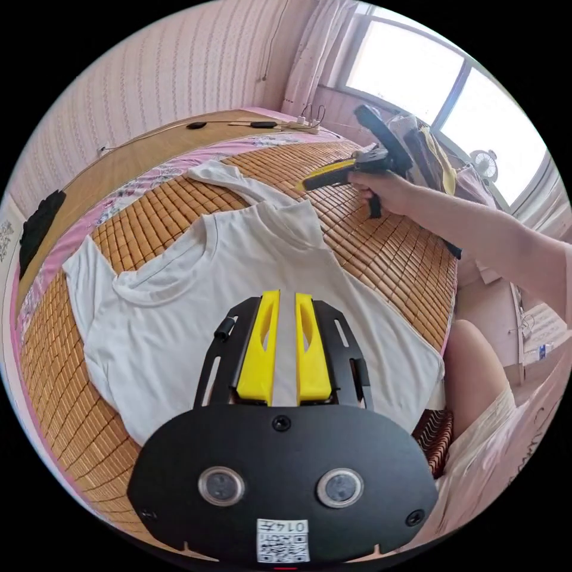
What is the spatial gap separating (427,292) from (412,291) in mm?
89

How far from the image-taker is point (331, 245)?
17.24 inches

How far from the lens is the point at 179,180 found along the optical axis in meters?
0.447

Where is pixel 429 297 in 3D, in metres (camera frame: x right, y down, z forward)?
(0.467, 0.019, 0.447)

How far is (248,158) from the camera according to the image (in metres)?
0.579

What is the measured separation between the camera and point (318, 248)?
37.4 cm

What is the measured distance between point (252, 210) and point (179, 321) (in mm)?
299

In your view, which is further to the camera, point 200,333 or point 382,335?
point 382,335

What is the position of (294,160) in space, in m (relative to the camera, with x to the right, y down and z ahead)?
(0.020, -0.595, 0.628)

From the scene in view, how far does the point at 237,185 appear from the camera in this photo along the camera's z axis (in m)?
0.441

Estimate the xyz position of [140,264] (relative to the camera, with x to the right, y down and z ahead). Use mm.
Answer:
(-346, -63, 295)

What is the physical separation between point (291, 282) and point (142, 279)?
31.9cm

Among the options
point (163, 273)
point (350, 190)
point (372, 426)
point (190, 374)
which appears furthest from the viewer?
point (350, 190)

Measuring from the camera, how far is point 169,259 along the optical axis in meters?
0.304

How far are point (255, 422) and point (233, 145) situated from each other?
103.1 cm

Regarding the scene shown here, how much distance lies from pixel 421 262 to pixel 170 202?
886 mm

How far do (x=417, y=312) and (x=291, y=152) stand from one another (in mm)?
879

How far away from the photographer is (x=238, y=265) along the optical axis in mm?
326

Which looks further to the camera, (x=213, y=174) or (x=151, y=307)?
(x=213, y=174)

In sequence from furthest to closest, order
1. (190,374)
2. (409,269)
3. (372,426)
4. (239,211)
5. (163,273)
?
1. (409,269)
2. (239,211)
3. (163,273)
4. (190,374)
5. (372,426)

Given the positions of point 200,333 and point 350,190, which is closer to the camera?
point 200,333

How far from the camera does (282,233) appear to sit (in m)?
0.370

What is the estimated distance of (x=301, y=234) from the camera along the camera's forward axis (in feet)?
1.227
